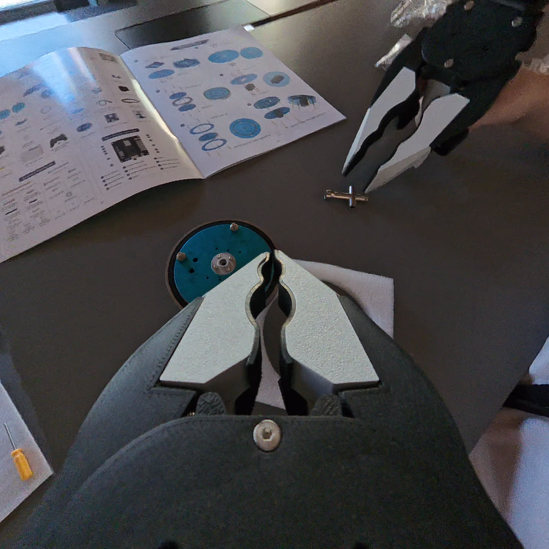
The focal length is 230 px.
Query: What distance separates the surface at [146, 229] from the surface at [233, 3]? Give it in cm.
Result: 51.6 cm
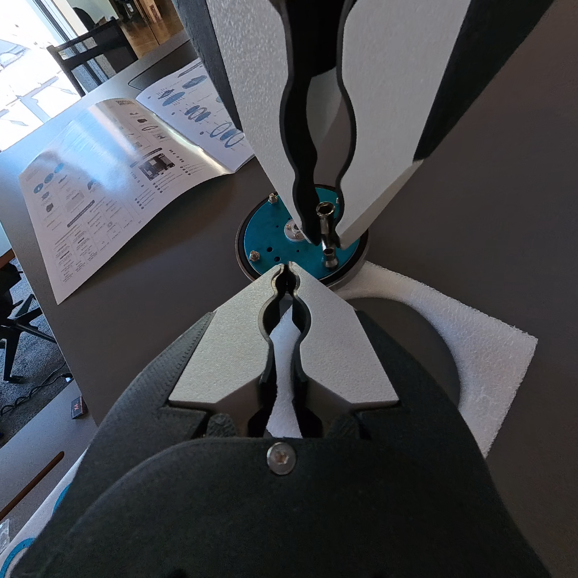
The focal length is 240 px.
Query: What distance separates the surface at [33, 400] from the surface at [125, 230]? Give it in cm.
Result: 203.6 cm
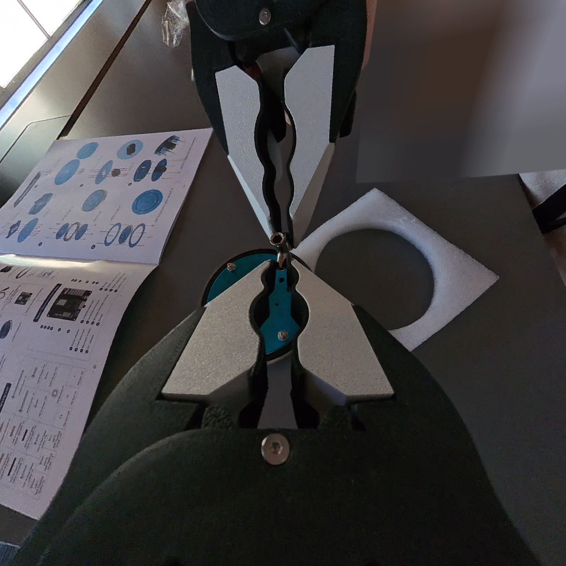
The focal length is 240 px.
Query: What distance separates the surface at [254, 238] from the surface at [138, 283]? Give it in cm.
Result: 11.8 cm
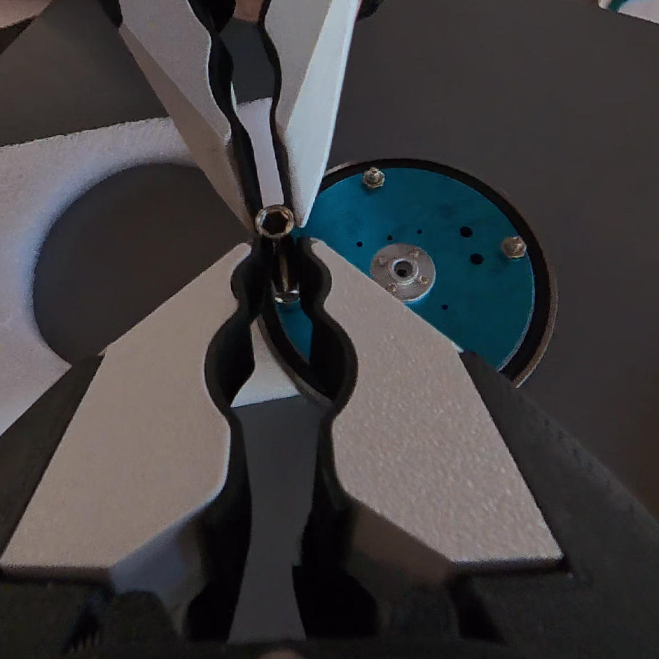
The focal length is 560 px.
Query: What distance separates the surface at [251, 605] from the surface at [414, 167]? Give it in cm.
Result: 14.9 cm
